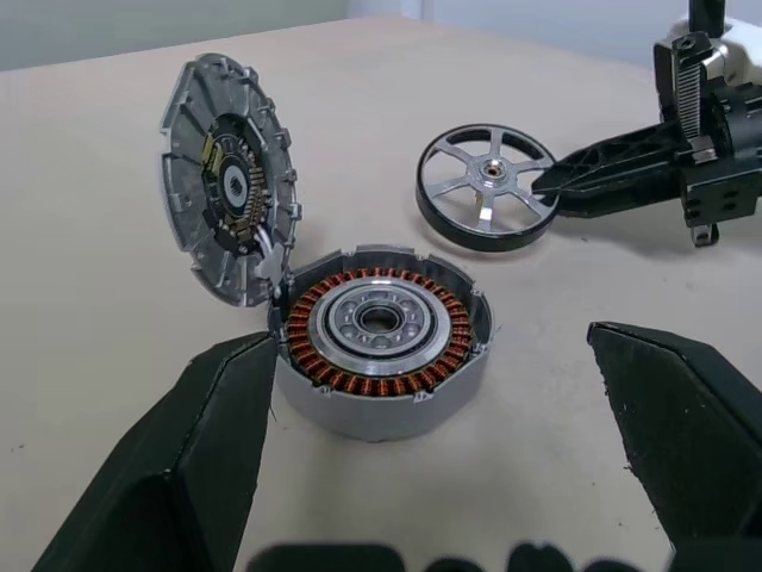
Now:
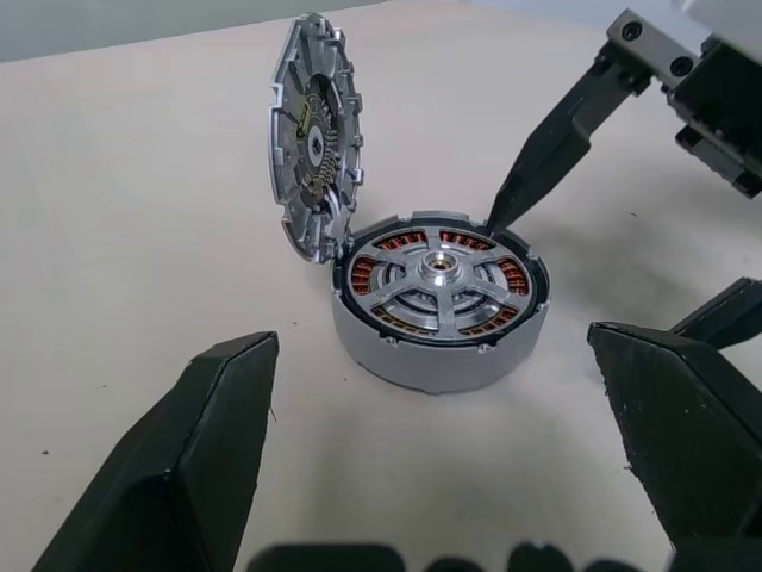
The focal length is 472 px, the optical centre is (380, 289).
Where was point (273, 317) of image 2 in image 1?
hidden
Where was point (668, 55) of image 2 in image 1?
moved
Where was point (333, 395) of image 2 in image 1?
[276, 441]
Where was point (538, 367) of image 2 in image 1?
[492, 401]
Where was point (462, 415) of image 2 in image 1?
[412, 458]
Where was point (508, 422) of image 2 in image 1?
[460, 463]
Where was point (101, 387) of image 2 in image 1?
[20, 445]
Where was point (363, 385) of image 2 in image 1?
[308, 429]
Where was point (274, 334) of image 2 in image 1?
on the gripper
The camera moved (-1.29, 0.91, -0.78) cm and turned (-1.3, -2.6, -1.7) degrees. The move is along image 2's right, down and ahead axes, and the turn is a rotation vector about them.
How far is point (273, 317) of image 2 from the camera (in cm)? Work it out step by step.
In image 1: hidden, so can't triangulate
Estimated depth ~ 19.8 cm
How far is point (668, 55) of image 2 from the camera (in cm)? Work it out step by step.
In image 1: it moved, so can't triangulate
Estimated depth ~ 14.7 cm
